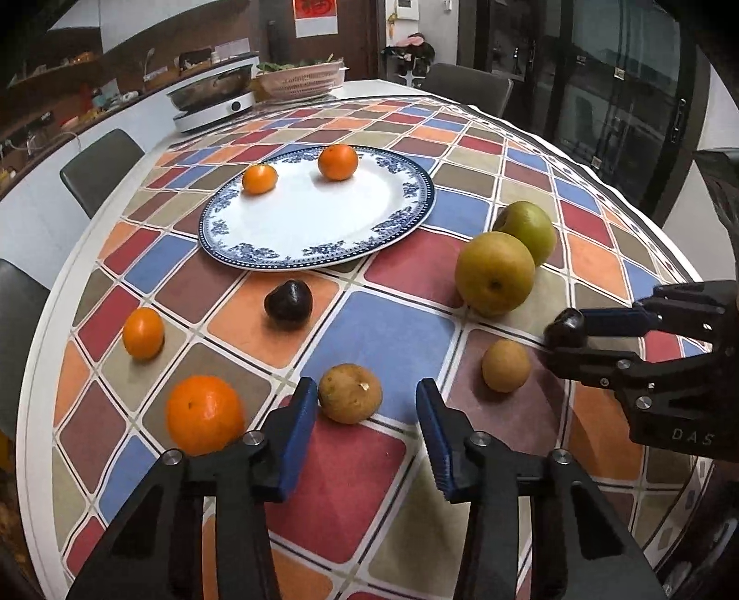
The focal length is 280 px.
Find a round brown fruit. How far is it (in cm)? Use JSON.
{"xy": [350, 392], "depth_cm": 11.6}
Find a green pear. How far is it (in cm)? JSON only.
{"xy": [522, 219], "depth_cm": 15.6}
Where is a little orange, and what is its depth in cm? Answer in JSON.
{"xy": [337, 161], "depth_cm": 24.5}
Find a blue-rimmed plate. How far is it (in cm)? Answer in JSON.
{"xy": [311, 221], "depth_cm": 22.3}
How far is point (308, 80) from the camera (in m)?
0.536
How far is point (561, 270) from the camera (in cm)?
18.8
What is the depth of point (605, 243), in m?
0.214
